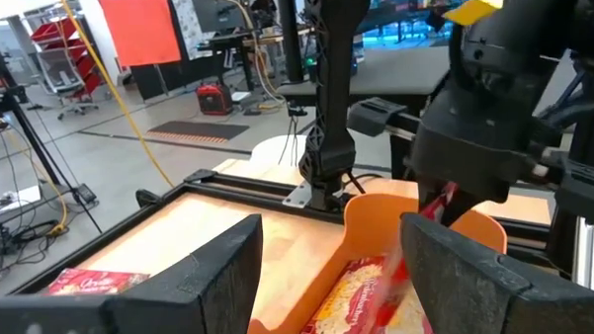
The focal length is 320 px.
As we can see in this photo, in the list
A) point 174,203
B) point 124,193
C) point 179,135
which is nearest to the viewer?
point 174,203

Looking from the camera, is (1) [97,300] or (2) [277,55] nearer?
(1) [97,300]

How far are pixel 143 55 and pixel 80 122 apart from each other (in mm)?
1413

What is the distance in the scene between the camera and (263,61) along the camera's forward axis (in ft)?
15.784

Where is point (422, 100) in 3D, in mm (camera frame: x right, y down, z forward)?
(296, -158, 751)

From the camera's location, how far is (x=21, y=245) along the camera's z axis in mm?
2257

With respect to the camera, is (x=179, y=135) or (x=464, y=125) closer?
(x=464, y=125)

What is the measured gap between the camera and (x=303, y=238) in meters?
0.555

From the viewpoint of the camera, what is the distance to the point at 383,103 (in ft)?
0.884

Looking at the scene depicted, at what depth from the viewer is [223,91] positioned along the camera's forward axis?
4.438 m

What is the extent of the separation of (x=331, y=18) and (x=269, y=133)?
10.327ft

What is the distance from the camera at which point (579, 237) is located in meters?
0.363

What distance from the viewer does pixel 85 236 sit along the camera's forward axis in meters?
2.256

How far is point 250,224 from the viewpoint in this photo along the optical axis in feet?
0.308

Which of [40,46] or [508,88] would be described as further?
[40,46]

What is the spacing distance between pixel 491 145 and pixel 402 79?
70.7cm

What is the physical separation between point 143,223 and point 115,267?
0.414ft

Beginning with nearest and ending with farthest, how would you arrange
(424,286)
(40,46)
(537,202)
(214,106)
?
(424,286) < (537,202) < (214,106) < (40,46)

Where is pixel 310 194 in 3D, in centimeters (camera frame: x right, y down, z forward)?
(2.8, 5.4, 63.7)

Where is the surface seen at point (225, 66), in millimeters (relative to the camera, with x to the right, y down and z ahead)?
(-1072, -1512, 4880)

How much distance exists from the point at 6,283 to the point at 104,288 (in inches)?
82.47

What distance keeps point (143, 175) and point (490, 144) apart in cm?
319.4

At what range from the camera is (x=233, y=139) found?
3508mm
